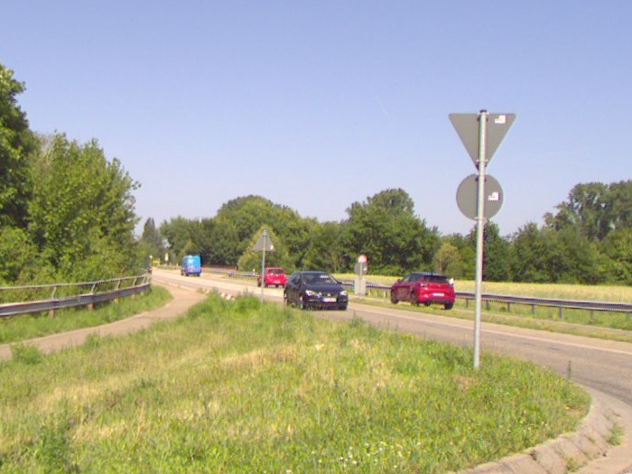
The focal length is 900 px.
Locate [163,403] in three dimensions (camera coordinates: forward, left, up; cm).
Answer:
(915, 157, -166)

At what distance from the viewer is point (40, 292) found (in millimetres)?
25928

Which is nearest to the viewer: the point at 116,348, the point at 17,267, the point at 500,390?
the point at 500,390

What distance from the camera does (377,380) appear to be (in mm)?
10845

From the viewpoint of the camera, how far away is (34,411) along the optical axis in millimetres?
10335

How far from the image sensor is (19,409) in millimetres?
10149

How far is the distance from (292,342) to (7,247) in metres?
12.8

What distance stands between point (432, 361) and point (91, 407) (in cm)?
473

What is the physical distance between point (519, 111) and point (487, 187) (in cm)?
102

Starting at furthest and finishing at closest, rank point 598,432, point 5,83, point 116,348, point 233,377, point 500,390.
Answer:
point 5,83
point 116,348
point 233,377
point 500,390
point 598,432

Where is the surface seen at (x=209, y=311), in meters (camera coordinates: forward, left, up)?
(26.80, 3.24, -2.17)

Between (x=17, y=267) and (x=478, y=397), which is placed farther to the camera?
(x=17, y=267)

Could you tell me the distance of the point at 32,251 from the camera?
89.6 feet

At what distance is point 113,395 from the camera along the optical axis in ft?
33.0

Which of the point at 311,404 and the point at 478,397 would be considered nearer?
the point at 311,404

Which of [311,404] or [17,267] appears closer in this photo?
[311,404]

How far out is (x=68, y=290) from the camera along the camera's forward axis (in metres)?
25.9

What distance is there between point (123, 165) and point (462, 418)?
3573cm

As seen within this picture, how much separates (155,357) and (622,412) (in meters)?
8.05

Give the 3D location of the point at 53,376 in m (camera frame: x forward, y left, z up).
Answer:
(12.67, 3.82, -1.98)

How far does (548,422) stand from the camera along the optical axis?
28.1 feet

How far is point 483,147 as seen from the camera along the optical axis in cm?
1220

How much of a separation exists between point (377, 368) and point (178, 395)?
9.87 feet
